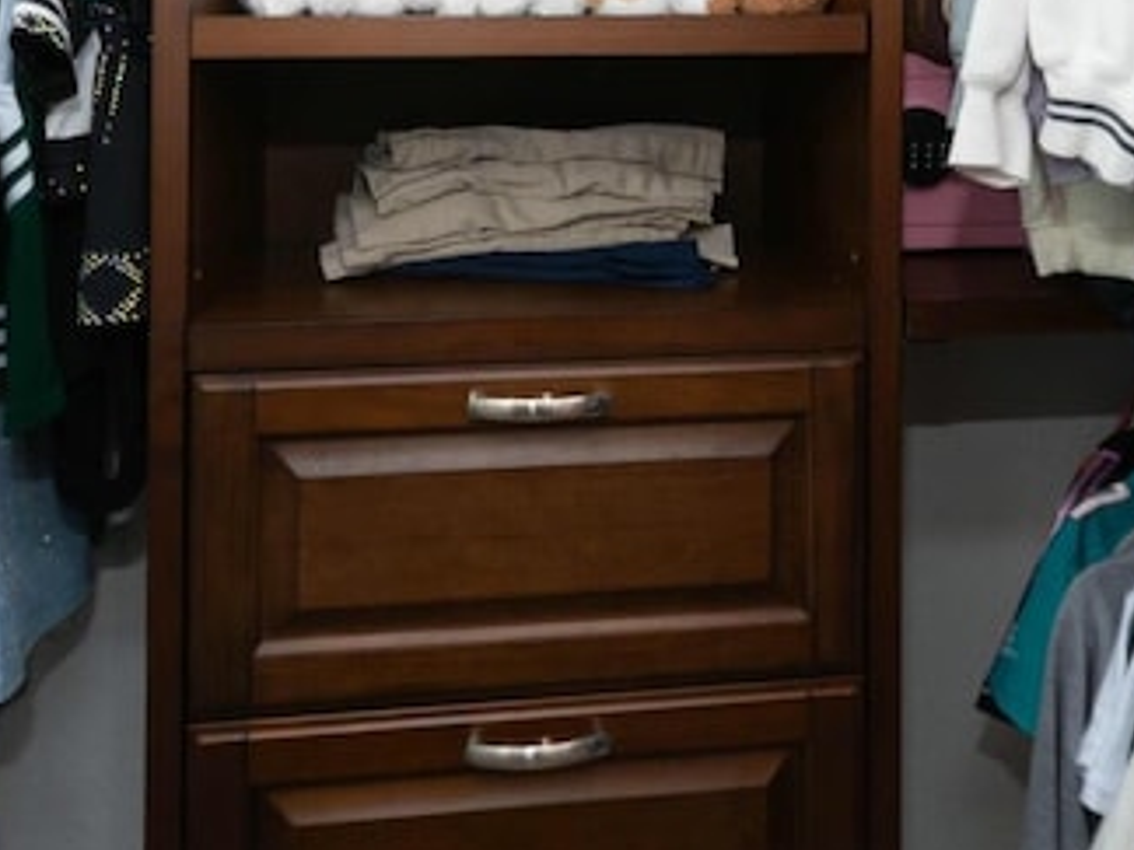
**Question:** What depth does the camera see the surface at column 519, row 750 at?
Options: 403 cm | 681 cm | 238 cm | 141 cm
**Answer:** 238 cm

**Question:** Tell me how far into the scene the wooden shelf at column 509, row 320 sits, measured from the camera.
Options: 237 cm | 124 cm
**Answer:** 237 cm

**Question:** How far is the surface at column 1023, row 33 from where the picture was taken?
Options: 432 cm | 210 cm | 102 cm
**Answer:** 210 cm

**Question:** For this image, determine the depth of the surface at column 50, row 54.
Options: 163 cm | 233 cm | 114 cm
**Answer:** 233 cm

